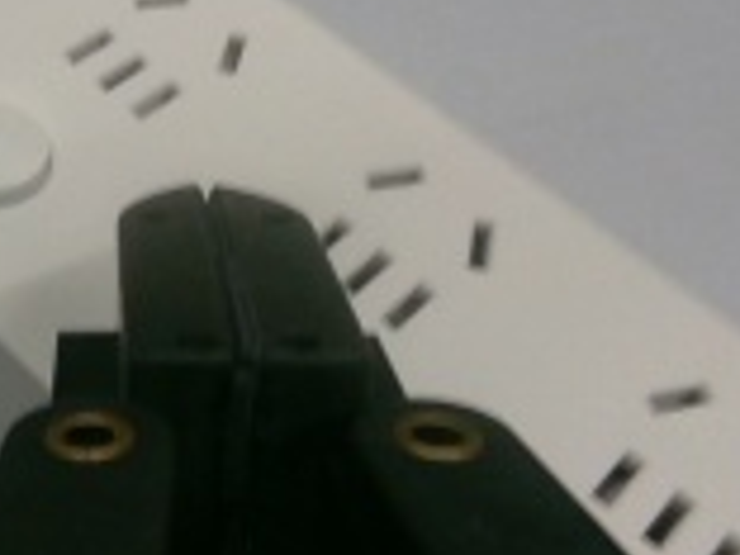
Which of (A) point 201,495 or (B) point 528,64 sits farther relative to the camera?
(B) point 528,64

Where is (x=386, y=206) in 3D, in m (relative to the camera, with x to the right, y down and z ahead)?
(0.001, -0.009, 0.133)

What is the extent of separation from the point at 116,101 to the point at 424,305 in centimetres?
4.7

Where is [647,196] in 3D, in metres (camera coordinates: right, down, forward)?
(0.047, -0.014, 0.198)

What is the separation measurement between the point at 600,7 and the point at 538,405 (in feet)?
0.423

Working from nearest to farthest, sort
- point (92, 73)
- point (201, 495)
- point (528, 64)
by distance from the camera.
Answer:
point (201, 495)
point (92, 73)
point (528, 64)

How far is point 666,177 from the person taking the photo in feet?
0.662

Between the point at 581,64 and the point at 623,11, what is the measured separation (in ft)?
0.068

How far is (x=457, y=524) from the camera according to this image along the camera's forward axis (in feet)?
0.231

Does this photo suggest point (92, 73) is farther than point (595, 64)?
No

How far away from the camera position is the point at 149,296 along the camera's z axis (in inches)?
3.47

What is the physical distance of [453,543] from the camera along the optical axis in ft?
0.225

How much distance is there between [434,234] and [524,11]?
103mm

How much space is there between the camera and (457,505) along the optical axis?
0.237 ft

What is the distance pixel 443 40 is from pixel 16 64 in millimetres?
100

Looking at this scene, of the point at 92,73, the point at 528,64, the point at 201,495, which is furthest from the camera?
the point at 528,64

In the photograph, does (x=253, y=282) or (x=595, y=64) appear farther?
(x=595, y=64)

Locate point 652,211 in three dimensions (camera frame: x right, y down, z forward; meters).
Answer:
(0.047, -0.011, 0.196)

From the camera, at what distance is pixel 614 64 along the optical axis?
0.218m

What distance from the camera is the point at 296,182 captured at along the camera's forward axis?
0.430 ft

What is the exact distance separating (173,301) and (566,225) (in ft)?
0.217

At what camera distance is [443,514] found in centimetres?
7.1

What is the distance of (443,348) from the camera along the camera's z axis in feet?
0.403
